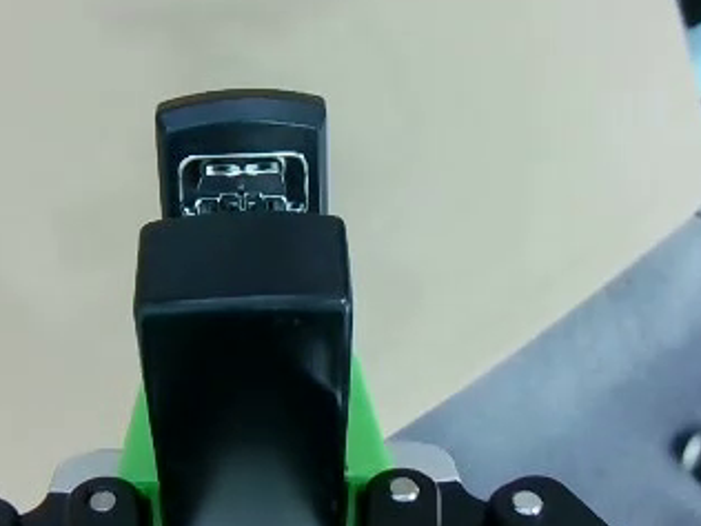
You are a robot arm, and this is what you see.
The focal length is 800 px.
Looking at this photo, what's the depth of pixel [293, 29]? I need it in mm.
377 mm
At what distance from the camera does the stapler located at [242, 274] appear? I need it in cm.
8.9 cm
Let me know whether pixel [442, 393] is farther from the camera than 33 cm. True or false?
true
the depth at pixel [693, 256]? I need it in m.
1.896 m
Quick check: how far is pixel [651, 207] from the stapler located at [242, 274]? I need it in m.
0.479 m
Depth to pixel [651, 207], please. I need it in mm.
516 mm
